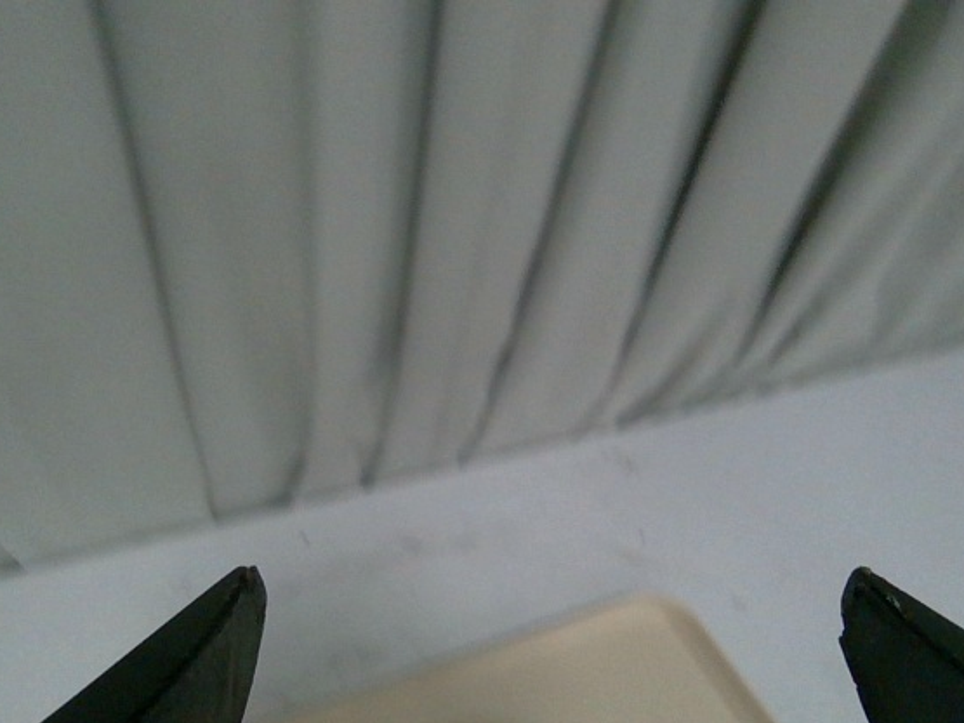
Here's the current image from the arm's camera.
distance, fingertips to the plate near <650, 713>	0.328 m.
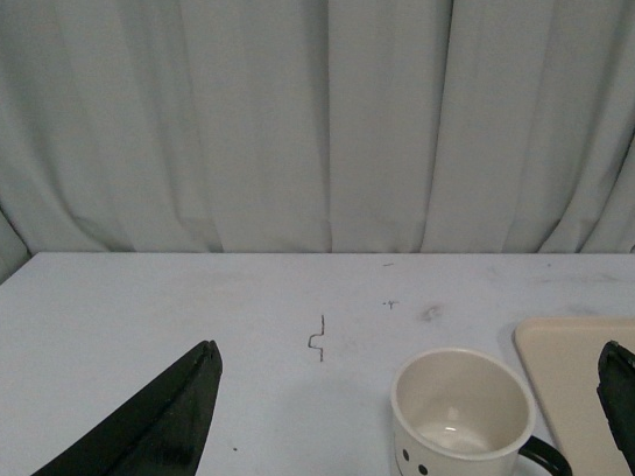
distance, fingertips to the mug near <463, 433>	0.325 m.
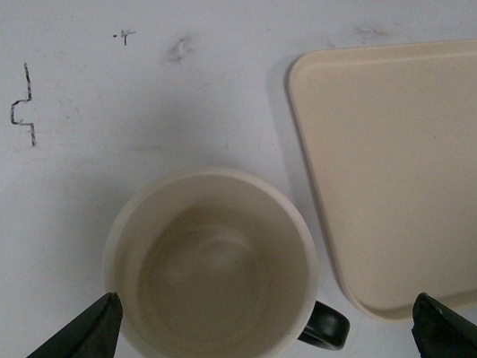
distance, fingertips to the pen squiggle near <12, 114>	0.246 m.
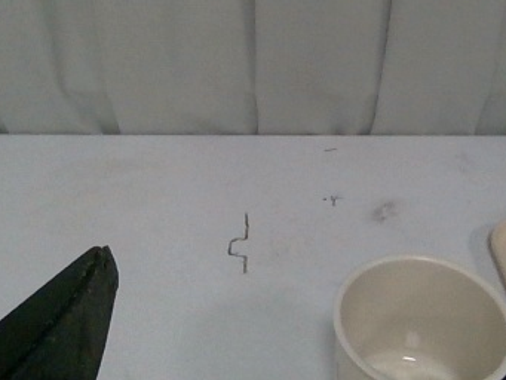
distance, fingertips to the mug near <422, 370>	0.322 m.
